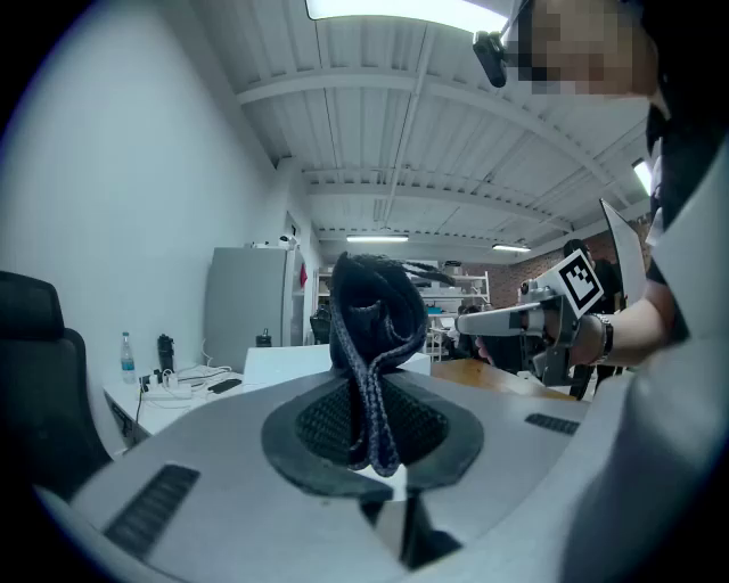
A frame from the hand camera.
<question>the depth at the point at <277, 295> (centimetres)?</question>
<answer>93 cm</answer>
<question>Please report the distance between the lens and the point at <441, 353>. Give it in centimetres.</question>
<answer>312 cm</answer>
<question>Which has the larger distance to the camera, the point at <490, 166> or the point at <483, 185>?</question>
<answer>The point at <483, 185></answer>
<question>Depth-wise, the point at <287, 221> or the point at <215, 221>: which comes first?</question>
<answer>The point at <215, 221></answer>
